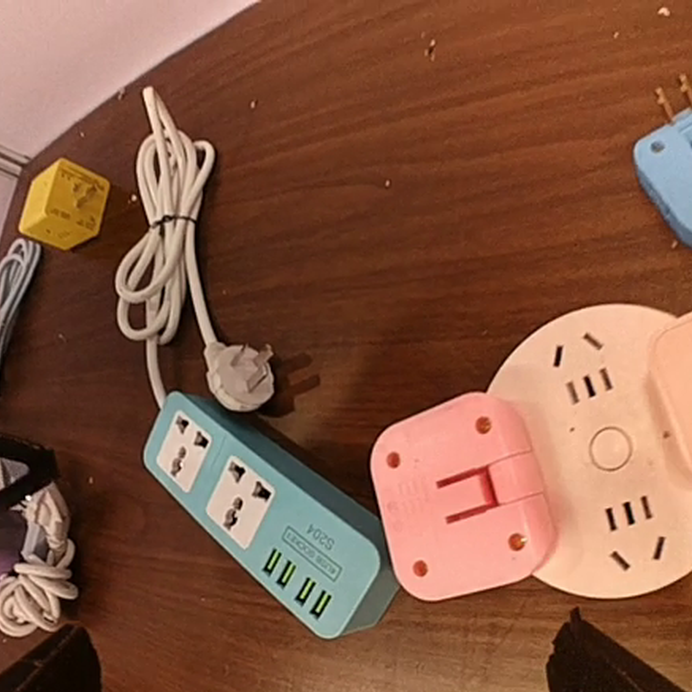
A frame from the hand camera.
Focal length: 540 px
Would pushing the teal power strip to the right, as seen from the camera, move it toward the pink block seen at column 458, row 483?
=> Yes.
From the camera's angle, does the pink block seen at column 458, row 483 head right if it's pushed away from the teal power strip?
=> Yes.
